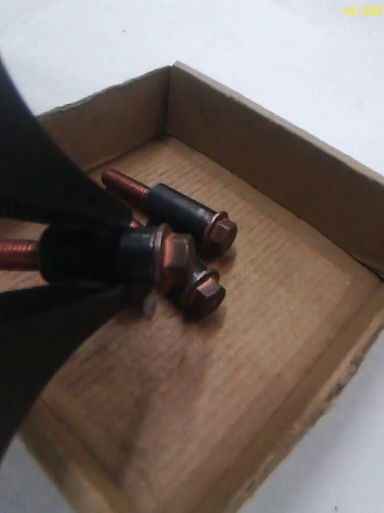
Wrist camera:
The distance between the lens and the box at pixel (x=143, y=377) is 0.15 m.
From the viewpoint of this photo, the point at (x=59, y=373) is 0.14 m away.
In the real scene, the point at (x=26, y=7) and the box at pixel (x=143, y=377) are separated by 0.33 m, point to point.
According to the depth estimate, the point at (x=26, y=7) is 0.32 m from the camera.
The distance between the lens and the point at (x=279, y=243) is 0.19 m.
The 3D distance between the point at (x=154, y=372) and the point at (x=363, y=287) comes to 0.10 m.
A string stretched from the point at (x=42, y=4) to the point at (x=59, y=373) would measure 0.32 m.
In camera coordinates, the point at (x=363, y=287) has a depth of 0.18 m.
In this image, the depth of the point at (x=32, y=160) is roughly 0.07 m.
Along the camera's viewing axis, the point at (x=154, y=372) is 0.15 m out.
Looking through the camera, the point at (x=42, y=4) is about 0.33 m away.
